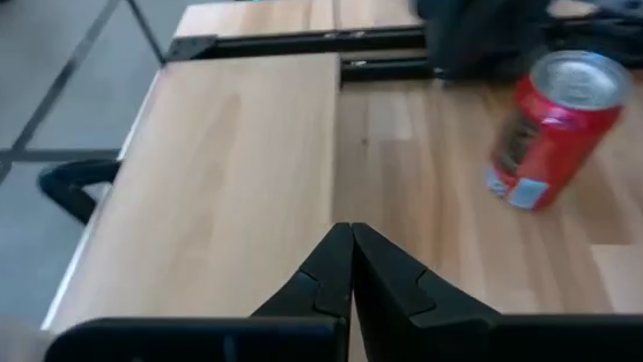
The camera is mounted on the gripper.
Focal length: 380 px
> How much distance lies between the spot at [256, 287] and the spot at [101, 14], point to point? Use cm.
~266.3 centimetres
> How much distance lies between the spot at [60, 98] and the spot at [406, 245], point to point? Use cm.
~211.3 centimetres
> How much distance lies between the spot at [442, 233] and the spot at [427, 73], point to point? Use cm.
~19.3 centimetres
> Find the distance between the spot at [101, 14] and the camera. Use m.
~2.289 metres
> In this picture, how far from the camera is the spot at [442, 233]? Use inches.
~12.6 inches
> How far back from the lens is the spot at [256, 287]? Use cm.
~26.7 centimetres
